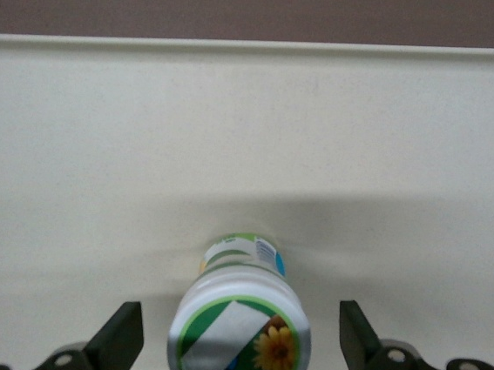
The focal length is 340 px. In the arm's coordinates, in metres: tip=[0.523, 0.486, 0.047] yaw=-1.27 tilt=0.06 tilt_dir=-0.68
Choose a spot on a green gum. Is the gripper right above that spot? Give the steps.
Green gum: at (240, 337)
Where the gripper would land: (242, 303)
Gap right in the picture ≈ 0.000 m
Gap up in the picture ≈ -0.001 m
Picture right, in the arm's axes = (cos(yaw), sin(yaw)) = (cos(-1.27), sin(-1.27)) = (0.296, -0.955)
Picture up, in the arm's axes = (-sin(yaw), cos(yaw)) = (0.955, 0.296)
Move = gap right × picture right + gap up × picture up = 0.000 × (0.296, -0.955) + (-0.001) × (0.955, 0.296) = (-0.001, 0.000) m
Goal = tip + move = (0.523, 0.486) + (-0.001, 0.000) = (0.522, 0.486) m
Length of the move = √((-0.001)² + 0.000²) = 0.001 m
Lined up (within 0.02 m)? 0.001 < 0.02, so yes
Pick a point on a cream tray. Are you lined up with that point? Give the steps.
Cream tray: at (260, 136)
Where the gripper would land: (242, 303)
Gap right in the picture ≈ 0.011 m
Gap up in the picture ≈ 0.079 m
Picture right, in the arm's axes = (cos(yaw), sin(yaw)) = (cos(-1.27), sin(-1.27)) = (0.296, -0.955)
Picture up, in the arm's axes = (-sin(yaw), cos(yaw)) = (0.955, 0.296)
Move = gap right × picture right + gap up × picture up = 0.011 × (0.296, -0.955) + 0.079 × (0.955, 0.296) = (0.079, 0.013) m
Goal = tip + move = (0.523, 0.486) + (0.079, 0.013) = (0.602, 0.499) m
Length of the move = √(0.079² + 0.013²) = 0.080 m
Lined up (within 0.02 m)? 0.080 ≥ 0.02, so no
